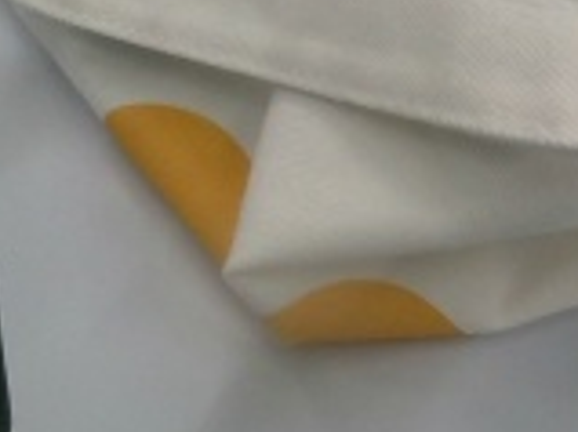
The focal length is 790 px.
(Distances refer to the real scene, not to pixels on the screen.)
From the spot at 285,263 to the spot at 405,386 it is 2.0 inches.
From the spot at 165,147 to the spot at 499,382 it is 3.7 inches.
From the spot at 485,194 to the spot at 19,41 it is 5.6 inches.
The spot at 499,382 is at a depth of 7.2 inches.
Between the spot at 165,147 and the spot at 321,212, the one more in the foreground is the spot at 321,212.
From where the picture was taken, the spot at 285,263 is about 5.9 inches away.
